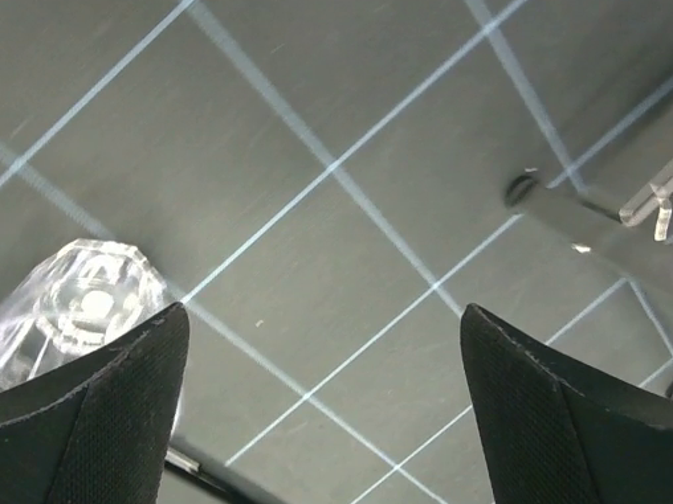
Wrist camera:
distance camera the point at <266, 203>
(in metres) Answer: 0.276
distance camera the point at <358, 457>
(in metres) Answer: 0.366
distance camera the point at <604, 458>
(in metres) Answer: 0.074
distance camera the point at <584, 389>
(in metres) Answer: 0.087
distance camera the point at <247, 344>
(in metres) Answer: 0.307
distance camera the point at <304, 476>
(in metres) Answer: 0.360
